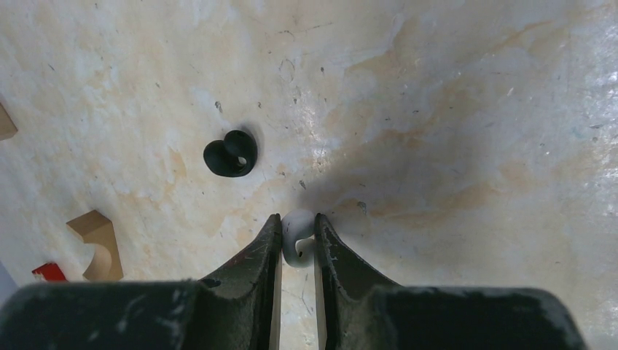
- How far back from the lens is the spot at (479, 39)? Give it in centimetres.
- About 9.2 cm.
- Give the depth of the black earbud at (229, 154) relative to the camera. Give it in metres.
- Its depth is about 0.152 m.
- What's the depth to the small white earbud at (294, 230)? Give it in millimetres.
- Approximately 139 mm.
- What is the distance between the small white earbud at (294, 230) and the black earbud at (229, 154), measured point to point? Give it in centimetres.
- That's roughly 4.9 cm.
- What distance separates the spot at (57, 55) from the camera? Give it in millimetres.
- 210 mm or so.
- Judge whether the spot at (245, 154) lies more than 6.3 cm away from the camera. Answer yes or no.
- yes
